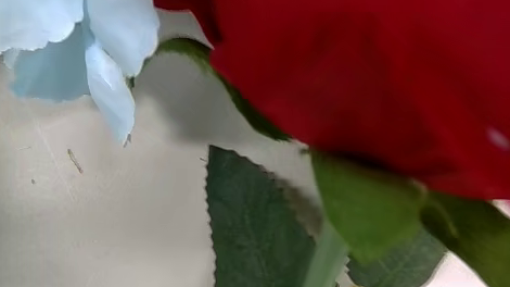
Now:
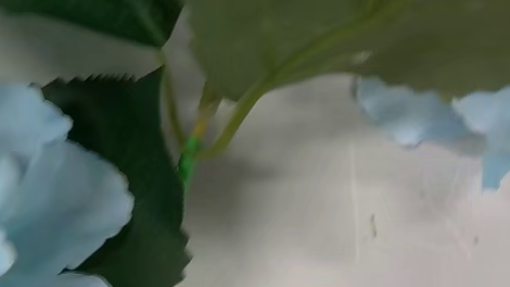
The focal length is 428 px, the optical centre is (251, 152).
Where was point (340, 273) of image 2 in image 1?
[59, 221]
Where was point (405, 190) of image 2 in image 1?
[86, 113]
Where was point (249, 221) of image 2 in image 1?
out of view
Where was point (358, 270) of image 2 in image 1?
[76, 214]
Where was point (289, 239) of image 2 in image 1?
out of view
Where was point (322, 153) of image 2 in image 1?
out of view
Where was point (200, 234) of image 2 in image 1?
out of view
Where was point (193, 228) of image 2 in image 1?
out of view
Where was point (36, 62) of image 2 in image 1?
out of view
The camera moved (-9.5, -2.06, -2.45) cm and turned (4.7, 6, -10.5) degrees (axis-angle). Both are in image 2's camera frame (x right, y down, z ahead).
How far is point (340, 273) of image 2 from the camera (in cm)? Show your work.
Match in image 1: (59, 221)
Lens distortion: small
With the camera's turn undone = (59, 221) rotated by (-4.7, -6, 10.5) degrees = (-14, 219)
Disparity in x = -14 - 340 = -354 px
Pixels from centre = -14 - 251 = -265 px
Depth = (focal length · move right - pixels from centre · move ahead) / disparity = (428 · (-9.5) - (-265) · (-2.45)) / (-354) = (-4066 - 649.25) / (-354) = -4715.25 / (-354) = 13.3 cm
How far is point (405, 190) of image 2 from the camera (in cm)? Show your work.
Match in image 1: (86, 113)
Lens distortion: small
With the camera's turn undone = (86, 113) rotated by (-4.7, -6, 10.5) degrees = (41, 112)
Disparity in x = 41 - 405 = -364 px
Pixels from centre = 41 - 251 = -210 px
Depth = (focal length · move right - pixels from centre · move ahead) / disparity = (428 · (-9.5) - (-210) · (-2.45)) / (-364) = (-4066 - 514.5) / (-364) = -4580.5 / (-364) = 12.6 cm
